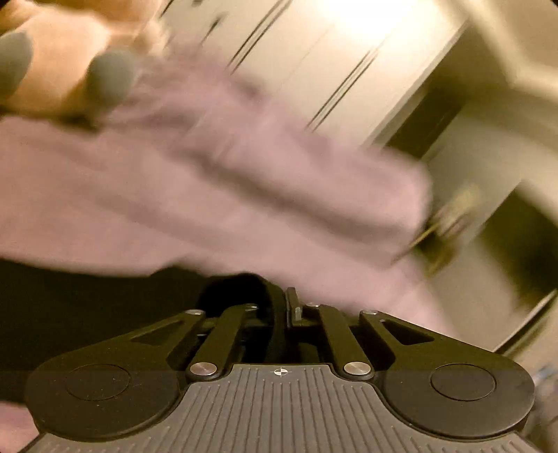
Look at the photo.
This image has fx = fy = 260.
depth gap the spot at (478, 223) vs the spot at (75, 111)	1.61 m
front-most of the spot at (315, 99), the spot at (293, 312)	the spot at (293, 312)
depth at the spot at (458, 252)	2.01 m
